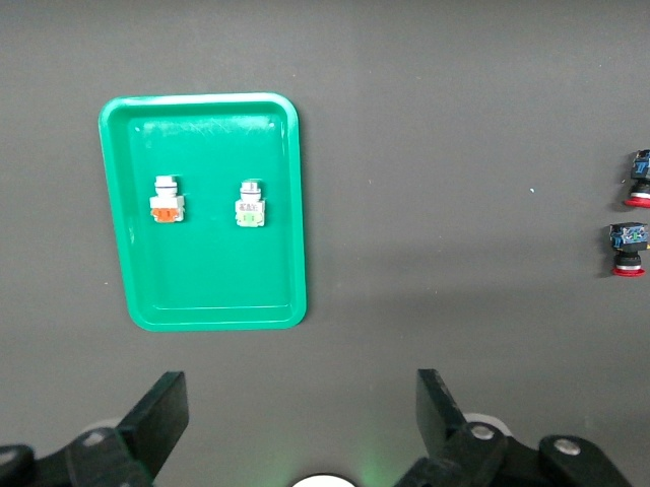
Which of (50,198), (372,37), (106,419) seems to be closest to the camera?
(372,37)

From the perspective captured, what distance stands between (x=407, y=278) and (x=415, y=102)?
25.1cm

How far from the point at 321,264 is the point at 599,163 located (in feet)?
1.384

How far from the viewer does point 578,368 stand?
0.631m

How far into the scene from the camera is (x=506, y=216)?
57.2cm

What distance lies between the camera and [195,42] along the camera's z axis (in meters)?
0.517

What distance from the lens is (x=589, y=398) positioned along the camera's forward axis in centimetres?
64.4

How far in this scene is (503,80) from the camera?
1.729 ft

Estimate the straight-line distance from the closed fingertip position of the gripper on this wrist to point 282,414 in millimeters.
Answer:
537

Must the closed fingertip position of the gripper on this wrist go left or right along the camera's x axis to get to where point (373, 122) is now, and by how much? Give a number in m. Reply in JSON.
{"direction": "right", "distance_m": 0.072}

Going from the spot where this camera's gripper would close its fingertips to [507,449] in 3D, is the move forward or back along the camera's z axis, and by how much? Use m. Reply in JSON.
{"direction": "back", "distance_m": 0.063}

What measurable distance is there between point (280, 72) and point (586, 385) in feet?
2.228

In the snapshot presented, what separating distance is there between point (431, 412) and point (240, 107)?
0.485 metres

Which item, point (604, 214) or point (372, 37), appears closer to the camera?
point (372, 37)

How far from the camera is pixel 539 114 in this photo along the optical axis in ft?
1.762

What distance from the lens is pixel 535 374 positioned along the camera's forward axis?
2.080 feet

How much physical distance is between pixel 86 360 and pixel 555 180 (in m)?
0.770

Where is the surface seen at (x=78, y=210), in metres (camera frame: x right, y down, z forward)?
(-0.365, -0.055, 0.571)

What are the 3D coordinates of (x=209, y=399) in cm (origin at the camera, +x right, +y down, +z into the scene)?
(-19.5, 25.0, 64.6)

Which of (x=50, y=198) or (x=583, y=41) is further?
(x=50, y=198)

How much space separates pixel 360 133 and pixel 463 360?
1.280 feet

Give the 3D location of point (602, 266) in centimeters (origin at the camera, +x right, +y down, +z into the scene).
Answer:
(41.5, 2.8, 58.9)

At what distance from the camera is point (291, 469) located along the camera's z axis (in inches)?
26.77

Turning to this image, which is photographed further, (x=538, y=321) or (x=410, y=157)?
(x=538, y=321)

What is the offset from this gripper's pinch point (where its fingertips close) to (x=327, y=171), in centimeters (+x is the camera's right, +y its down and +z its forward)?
(1.0, -17.0, 39.3)

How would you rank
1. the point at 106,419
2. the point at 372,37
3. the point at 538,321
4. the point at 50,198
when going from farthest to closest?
the point at 106,419, the point at 538,321, the point at 50,198, the point at 372,37

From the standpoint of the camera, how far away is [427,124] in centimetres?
54.1
